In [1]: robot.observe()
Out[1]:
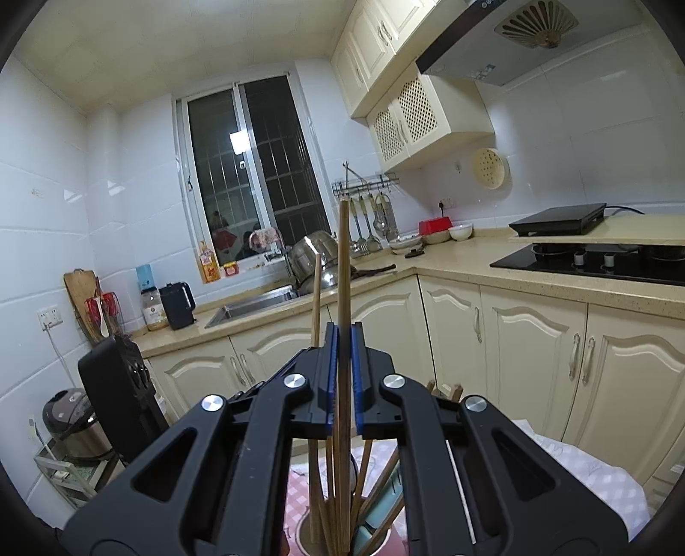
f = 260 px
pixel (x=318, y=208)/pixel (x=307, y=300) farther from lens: pixel (x=318, y=208)
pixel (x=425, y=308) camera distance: 1.185m
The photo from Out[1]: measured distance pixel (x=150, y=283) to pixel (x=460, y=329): 1.632m
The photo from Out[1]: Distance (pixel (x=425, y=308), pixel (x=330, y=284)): 0.459m
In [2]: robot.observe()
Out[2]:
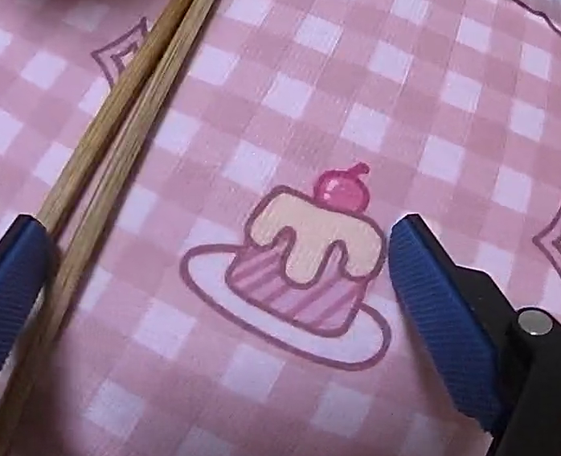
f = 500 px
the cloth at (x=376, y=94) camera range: 0.140m
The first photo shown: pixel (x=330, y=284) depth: 1.209m
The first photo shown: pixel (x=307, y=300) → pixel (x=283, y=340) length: 0.193m
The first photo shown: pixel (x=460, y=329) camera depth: 0.951m
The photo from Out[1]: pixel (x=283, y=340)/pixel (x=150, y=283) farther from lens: pixel (x=150, y=283)
